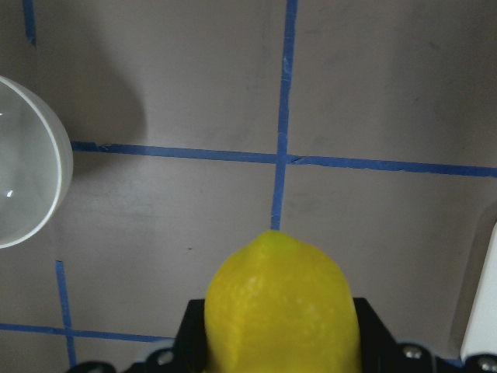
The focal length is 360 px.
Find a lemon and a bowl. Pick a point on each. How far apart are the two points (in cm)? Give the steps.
Lemon: at (280, 311), depth ≈ 12.4 cm
Bowl: at (35, 144), depth ≈ 37.0 cm
Difference in the image plane ≈ 24.7 cm
Depth difference = 37.0 - 12.4 = 24.6 cm
Total distance = √(difference in the image plane² + depth difference²) = √(24.7² + 24.6²) = 34.9 cm
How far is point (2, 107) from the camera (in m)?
0.360
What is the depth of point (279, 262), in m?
0.135
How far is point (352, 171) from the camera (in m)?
0.363
